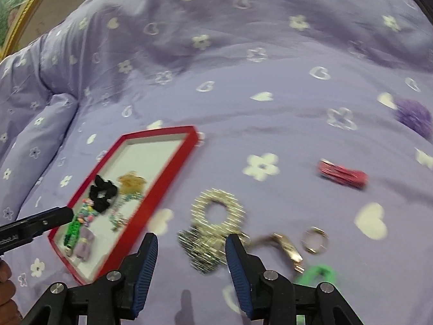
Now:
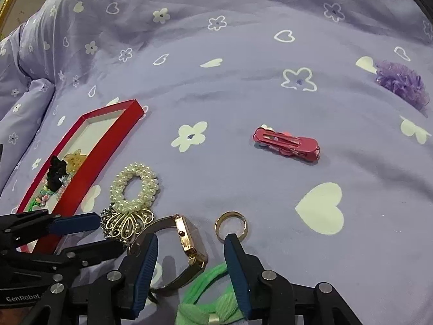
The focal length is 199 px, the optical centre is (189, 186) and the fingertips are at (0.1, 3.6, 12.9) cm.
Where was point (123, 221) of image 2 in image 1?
[216, 244]
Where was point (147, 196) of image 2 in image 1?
[238, 220]
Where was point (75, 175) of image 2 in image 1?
[144, 198]
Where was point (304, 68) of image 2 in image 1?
[344, 108]
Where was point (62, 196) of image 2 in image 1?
[129, 219]
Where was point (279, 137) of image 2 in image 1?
[338, 170]
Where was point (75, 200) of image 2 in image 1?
[139, 223]
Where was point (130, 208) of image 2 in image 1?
[224, 231]
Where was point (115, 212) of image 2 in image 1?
[201, 235]
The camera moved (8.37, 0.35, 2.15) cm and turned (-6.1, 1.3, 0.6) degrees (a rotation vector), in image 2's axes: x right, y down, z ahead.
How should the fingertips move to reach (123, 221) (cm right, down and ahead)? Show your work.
Same point in image 1: (216, 244)
Lens distortion: small
Without the rotation = (216, 244) rotated by (6.1, -1.3, -0.6) degrees = (211, 221)
Shift in x = 211 - 123 = 88 px
Pixels from centre = 211 - 189 = 22 px
Depth = (focal length · move right - pixels from centre · move ahead) / shift = (199 · 8.37 - 22 · 2.15) / 88 = (1665.63 - 47.3) / 88 = 1618.33 / 88 = 18.4 cm
Right of the camera ≈ -6.4 cm
Down from the camera ≈ 3.4 cm
From the fingertips = (right, down, depth) - fingertips = (-6.4, 3.4, 18.4) - (0.1, 3.6, 12.9) = (-6.5, -0.2, 5.5) cm
Would the fingertips close on that exact spot? no
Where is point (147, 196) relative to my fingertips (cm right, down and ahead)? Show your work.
Same point in image 1: (238, 220)
Lens distortion: small
Without the rotation = (238, 220) rotated by (6.1, -1.3, -0.6) degrees = (233, 198)
Shift in x = 233 - 147 = 86 px
Pixels from centre = 233 - 189 = 44 px
Depth = (focal length · move right - pixels from centre · move ahead) / shift = (199 · 8.37 - 44 · 2.15) / 86 = (1665.63 - 94.6) / 86 = 1571.03 / 86 = 18.3 cm
Right of the camera = (x - centre x) · depth / focal length = (147 - 189) · 18.3 / 199 = -3.9 cm
Down from the camera = (y - centre y) · depth / focal length = (196 - 186) · 18.3 / 199 = 0.9 cm
From the fingertips = (right, down, depth) - fingertips = (-3.9, 0.9, 18.3) - (0.1, 3.6, 12.9) = (-4.0, -2.7, 5.4) cm
Would the fingertips close on that exact spot? no
